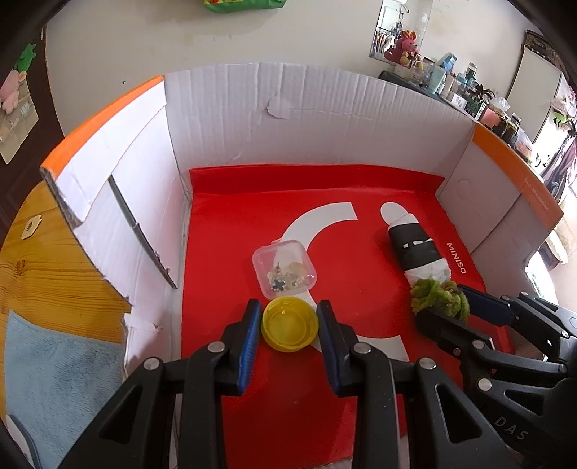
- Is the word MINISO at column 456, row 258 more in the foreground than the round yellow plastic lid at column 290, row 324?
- no
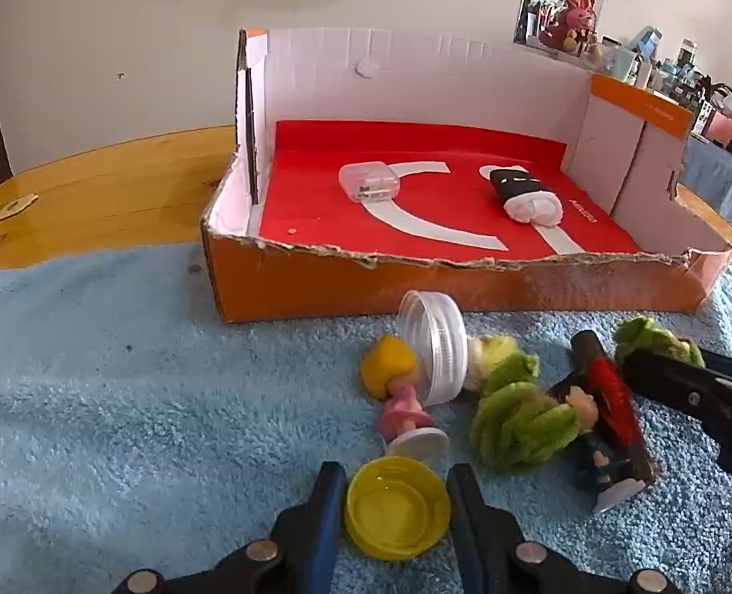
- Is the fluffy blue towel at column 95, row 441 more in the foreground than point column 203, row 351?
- yes
